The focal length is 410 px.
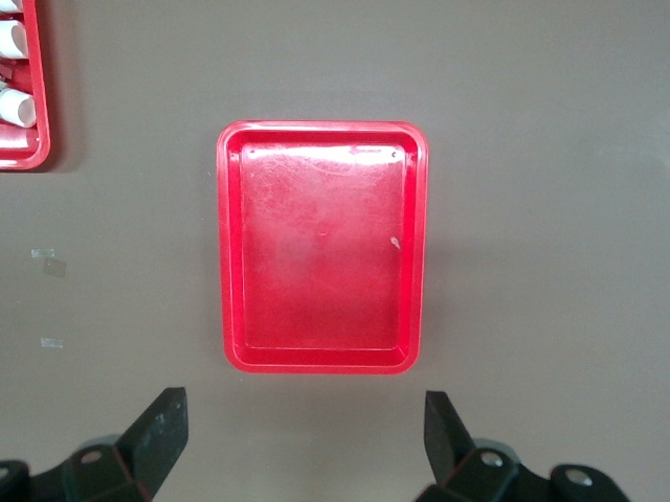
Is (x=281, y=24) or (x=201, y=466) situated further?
(x=201, y=466)

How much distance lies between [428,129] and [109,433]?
2.093ft

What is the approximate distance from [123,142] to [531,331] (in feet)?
2.022

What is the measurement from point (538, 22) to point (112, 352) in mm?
728

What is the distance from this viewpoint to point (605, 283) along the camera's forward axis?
0.558 metres

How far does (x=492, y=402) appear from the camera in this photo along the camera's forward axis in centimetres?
58.8

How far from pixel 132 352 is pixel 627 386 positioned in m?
0.719

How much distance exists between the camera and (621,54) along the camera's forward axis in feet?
1.669

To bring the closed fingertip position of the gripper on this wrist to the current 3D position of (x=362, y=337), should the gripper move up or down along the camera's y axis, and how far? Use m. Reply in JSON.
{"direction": "down", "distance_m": 0.060}

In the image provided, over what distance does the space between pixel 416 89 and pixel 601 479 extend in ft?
1.643

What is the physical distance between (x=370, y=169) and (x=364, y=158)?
1.6 centimetres

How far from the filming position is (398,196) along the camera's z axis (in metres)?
0.540

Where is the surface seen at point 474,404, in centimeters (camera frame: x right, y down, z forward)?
(20.0, 22.2, 58.9)

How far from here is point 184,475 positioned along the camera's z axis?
613 mm

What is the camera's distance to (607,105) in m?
0.519

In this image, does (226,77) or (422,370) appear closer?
(226,77)

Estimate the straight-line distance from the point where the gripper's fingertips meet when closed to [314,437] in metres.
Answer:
0.488

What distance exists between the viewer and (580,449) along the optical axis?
599 millimetres

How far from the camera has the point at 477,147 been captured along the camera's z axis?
20.84 inches

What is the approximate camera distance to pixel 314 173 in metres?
0.536

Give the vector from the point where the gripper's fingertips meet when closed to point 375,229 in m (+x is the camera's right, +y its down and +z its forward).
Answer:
(0.062, -0.091, 0.384)

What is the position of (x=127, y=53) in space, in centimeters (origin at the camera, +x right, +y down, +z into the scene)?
(-27.1, -25.6, 51.6)

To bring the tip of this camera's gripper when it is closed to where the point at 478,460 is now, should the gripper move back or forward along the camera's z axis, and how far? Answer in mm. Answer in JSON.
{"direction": "back", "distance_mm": 59}

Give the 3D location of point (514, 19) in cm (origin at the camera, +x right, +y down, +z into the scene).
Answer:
(22.2, -29.3, 50.3)
